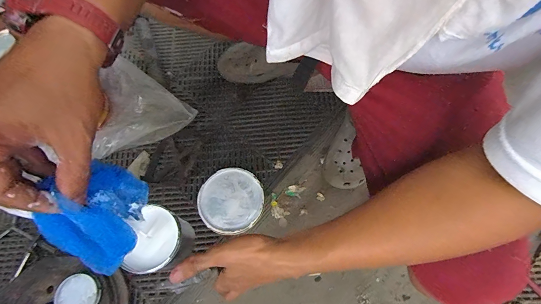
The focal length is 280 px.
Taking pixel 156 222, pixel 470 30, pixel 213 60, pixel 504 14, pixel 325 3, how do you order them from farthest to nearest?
pixel 213 60, pixel 156 222, pixel 325 3, pixel 470 30, pixel 504 14

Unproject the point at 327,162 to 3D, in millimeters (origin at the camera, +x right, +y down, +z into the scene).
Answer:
(135, 25, 656)

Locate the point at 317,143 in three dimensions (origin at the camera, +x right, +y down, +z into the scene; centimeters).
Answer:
(11.7, -1.9, 69.6)

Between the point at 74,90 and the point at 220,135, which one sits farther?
the point at 220,135

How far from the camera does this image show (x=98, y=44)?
240mm

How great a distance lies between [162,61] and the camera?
807 millimetres

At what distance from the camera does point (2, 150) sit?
0.647 ft

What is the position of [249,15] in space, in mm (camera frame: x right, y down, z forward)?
(-35, -239, 507)

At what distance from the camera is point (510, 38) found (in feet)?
0.608

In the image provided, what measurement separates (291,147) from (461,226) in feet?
1.619

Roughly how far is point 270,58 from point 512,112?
0.738 feet

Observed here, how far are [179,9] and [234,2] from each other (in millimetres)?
96

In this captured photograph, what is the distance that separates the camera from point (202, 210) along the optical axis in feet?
2.111

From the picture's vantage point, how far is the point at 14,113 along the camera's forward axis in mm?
197

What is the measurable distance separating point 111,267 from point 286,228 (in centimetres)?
44.8

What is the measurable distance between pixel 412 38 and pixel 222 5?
0.365m

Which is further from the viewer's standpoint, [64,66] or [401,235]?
[401,235]

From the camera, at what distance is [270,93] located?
76.0cm

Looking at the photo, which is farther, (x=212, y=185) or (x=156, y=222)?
(x=212, y=185)

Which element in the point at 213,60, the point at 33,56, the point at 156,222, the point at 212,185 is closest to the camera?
the point at 33,56

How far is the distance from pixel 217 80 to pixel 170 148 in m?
0.220

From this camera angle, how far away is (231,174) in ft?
2.225

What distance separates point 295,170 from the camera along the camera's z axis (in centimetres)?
68.1
